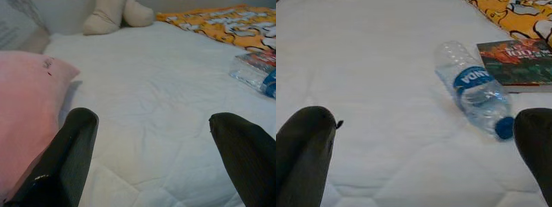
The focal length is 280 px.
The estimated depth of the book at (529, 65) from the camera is 494 mm.
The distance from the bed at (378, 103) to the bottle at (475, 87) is 153 mm.
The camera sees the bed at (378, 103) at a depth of 447 mm.
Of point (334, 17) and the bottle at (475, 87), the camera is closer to the bottle at (475, 87).
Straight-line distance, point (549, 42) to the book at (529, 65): 113 mm.
